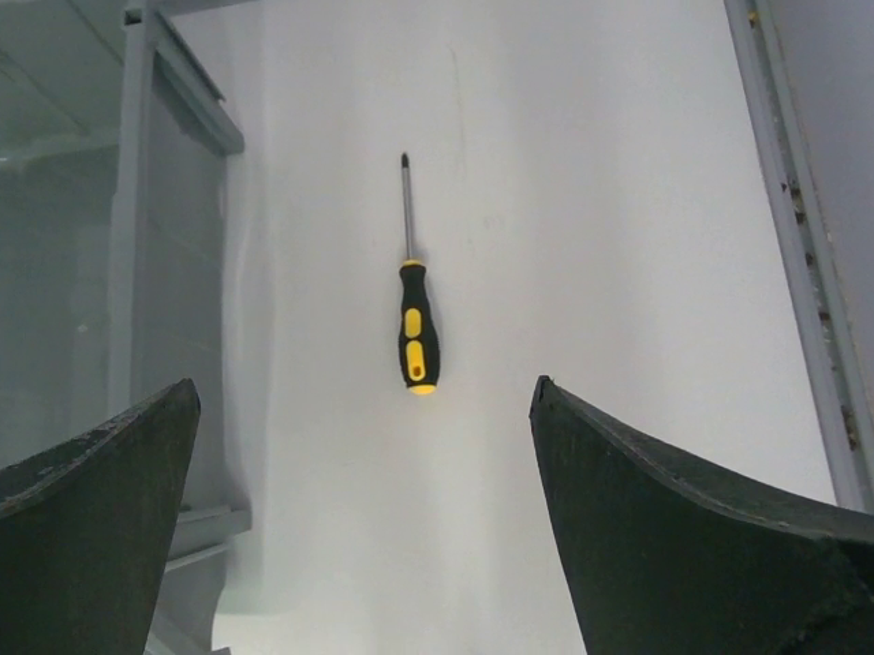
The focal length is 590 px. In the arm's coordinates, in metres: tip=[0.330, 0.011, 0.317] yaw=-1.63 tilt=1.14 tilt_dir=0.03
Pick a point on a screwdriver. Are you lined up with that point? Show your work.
Screwdriver: at (418, 333)
Where the gripper would land if lowered vertically: (443, 447)
Error right in the picture ≈ -0.014 m
Error up in the picture ≈ 0.081 m
Picture right, in the arm's axes = (cos(yaw), sin(yaw)) = (cos(-1.63), sin(-1.63)) = (-0.059, -0.998)
Picture up, in the arm's axes = (-sin(yaw), cos(yaw)) = (0.998, -0.059)
Move = error right × picture right + error up × picture up = -0.014 × (-0.059, -0.998) + 0.081 × (0.998, -0.059) = (0.082, 0.009) m
New position = tip + move = (0.330, 0.011) + (0.082, 0.009) = (0.412, 0.020) m
Length of the move = √(0.082² + 0.009²) = 0.082 m
Lined up (within 0.02 m)? 0.082 ≥ 0.02, so no
